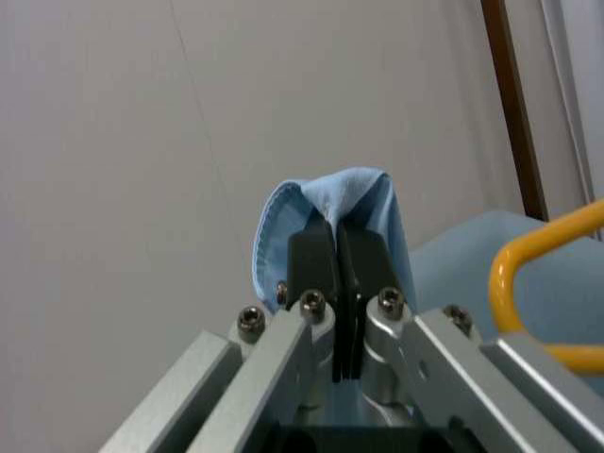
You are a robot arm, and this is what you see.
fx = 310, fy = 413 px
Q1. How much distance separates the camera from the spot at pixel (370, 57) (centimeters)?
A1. 75.4 cm from the camera.

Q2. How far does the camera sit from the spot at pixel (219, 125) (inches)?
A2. Depth: 24.3 in.

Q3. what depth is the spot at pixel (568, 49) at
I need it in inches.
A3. It's about 37.4 in away.

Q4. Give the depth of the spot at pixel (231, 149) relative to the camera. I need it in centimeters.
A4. The depth is 62.6 cm.

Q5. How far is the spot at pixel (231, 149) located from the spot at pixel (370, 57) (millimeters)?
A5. Close to 392 mm.

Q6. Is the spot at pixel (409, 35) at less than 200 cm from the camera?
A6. Yep.

